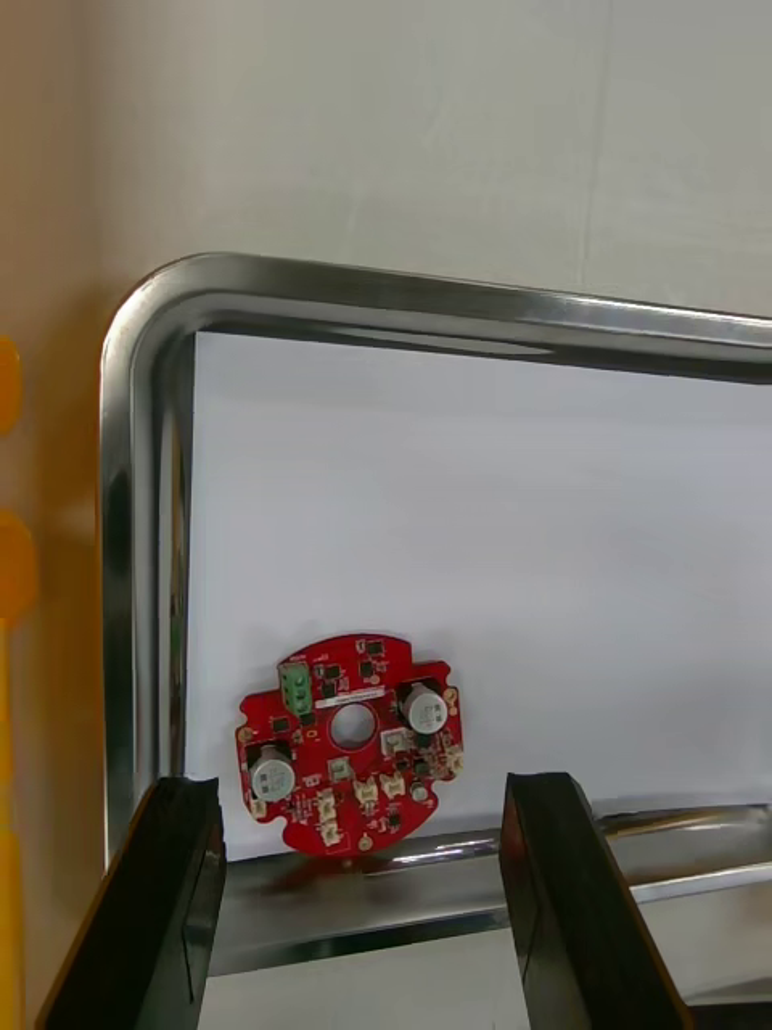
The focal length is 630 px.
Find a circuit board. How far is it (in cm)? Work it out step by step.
Pixel: (357, 742)
Edges: (239, 757), (460, 734)
Size in the image = sqrt((460 - 239)**2 + (757 - 734)**2) = 222 px
Actual size ~ 9.0 cm
Depth = focal length * actual size / size in the image = 630 * 9.0 / 222 = 25.5 cm
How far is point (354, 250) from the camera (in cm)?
22.5
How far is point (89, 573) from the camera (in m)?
0.23
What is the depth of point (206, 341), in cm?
21.4
